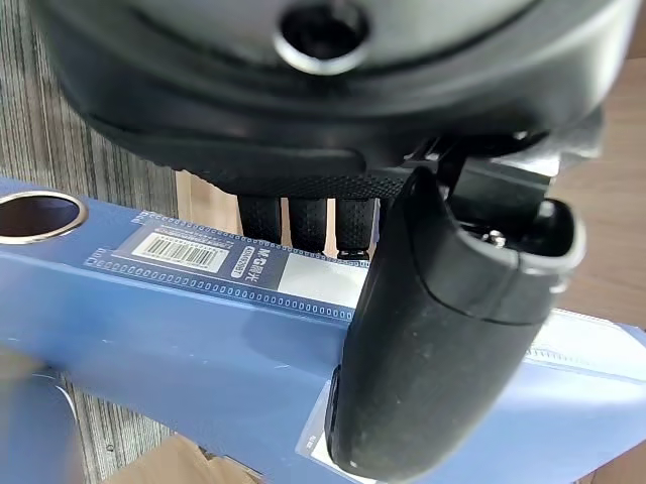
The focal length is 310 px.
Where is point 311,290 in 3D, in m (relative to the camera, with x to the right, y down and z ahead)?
(-0.009, 0.013, 0.106)

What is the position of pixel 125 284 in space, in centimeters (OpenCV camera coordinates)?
(-6.8, 1.0, 9.9)

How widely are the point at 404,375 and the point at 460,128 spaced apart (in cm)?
5.5

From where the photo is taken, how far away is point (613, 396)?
0.359 ft

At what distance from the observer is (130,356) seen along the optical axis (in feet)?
0.388

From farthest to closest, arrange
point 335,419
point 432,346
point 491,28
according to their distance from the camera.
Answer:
point 335,419 > point 432,346 > point 491,28

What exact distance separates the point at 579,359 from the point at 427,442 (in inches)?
2.66

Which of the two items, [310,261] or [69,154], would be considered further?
[69,154]

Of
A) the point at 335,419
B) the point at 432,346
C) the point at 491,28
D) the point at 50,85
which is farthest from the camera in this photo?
the point at 50,85

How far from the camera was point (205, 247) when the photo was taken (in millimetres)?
110

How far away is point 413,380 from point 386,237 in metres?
0.035

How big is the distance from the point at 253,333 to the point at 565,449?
13.4cm

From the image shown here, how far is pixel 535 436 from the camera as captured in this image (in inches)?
4.76

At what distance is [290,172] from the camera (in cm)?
6.5

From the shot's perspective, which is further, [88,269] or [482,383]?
[88,269]

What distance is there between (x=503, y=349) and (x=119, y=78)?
3.34 inches

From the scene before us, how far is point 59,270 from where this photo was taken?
3.92 inches

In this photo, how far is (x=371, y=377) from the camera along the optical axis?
0.078 metres

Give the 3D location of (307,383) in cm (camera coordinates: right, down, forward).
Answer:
(-1.1, 4.6, 10.9)

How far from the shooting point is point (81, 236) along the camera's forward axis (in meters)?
0.107

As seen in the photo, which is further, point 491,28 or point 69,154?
point 69,154

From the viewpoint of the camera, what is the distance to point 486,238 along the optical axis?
0.192 ft

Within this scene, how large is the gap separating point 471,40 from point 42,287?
0.141 meters
